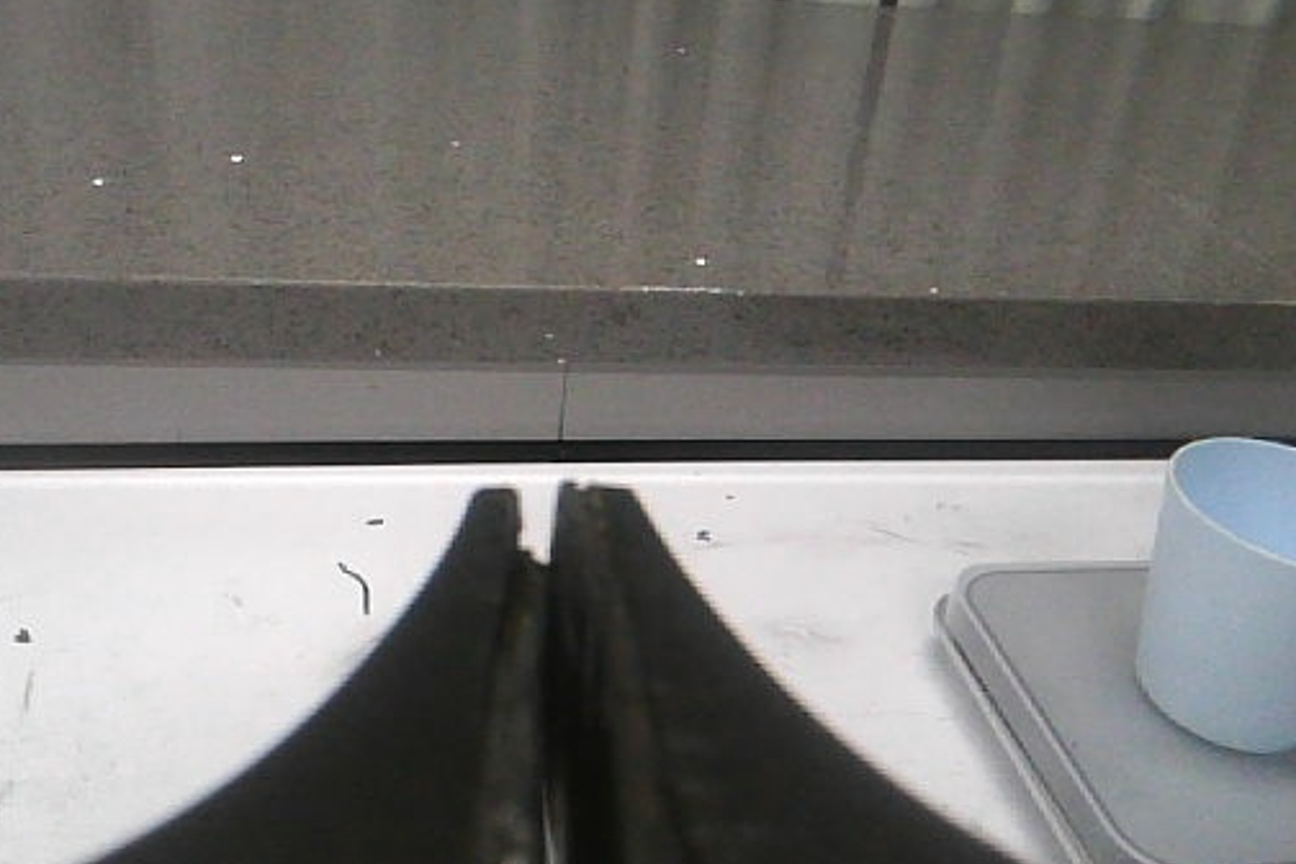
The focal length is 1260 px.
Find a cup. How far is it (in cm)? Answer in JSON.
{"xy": [1263, 579], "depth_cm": 38.3}
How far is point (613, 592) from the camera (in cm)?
9.8
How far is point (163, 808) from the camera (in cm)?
41.2
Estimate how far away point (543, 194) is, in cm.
68.0
